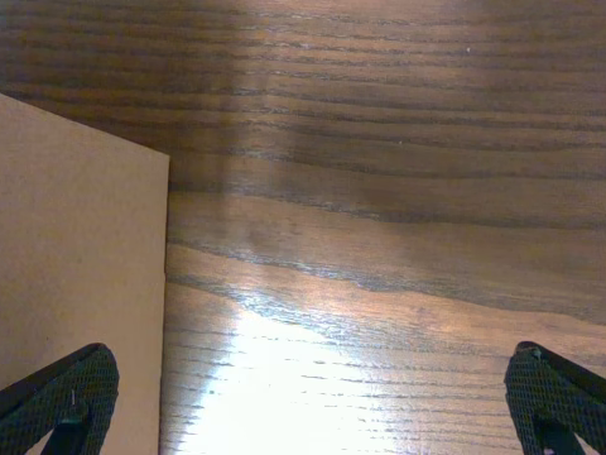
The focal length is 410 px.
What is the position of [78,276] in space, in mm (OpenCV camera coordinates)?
(-59, 13, 108)

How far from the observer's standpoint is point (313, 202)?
155mm

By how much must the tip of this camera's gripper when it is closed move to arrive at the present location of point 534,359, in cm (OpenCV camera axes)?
(4.6, -0.8, -1.3)

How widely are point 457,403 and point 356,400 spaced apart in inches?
1.46

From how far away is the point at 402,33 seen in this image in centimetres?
15.1

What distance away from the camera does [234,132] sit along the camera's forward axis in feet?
0.517

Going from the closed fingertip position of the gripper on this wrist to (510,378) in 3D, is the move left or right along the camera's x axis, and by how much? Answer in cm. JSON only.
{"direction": "right", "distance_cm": 4.6}

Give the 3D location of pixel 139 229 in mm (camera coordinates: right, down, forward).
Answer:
(-56, 1, 139)

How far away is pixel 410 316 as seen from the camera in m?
0.152

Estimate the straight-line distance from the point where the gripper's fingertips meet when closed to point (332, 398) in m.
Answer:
0.068

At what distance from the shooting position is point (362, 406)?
15.4 centimetres

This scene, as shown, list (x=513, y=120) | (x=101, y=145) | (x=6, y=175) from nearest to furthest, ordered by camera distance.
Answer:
1. (x=6, y=175)
2. (x=101, y=145)
3. (x=513, y=120)

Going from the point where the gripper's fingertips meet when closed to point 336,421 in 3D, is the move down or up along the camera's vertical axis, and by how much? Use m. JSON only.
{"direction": "down", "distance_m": 0.039}

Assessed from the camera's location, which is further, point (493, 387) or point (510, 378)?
point (493, 387)

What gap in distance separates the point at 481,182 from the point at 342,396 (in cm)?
9.5

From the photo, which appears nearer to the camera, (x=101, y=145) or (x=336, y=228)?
(x=101, y=145)

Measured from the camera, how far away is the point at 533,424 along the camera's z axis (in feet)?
0.265

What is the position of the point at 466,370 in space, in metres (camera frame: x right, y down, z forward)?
(0.060, 0.053, 0.150)

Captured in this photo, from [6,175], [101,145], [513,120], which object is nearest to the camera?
[6,175]

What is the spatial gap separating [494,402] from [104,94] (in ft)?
0.625

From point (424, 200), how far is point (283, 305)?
0.066 m

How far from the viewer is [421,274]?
0.151 metres

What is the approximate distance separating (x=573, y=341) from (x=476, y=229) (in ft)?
0.174

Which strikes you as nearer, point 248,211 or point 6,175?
point 6,175

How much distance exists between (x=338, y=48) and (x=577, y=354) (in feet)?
0.465

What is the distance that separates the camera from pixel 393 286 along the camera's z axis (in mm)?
152

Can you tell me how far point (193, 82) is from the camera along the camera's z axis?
0.522 feet
